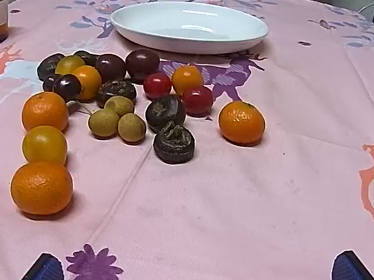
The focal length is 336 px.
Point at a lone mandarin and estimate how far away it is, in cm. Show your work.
Location: (241, 122)
Edges: (219, 114), (263, 133)
Size in the image = √((263 − 219)² + (133 − 114)²) = 48 px
Real size ≈ 4.4 cm
Distance = focal length × real size / size in the image = 336 × 4.4 / 48 = 30.8 cm
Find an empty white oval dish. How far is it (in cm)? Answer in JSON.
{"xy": [189, 27], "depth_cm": 56.2}
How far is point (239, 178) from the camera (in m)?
0.265
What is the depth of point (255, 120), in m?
0.294
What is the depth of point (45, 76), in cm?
37.0
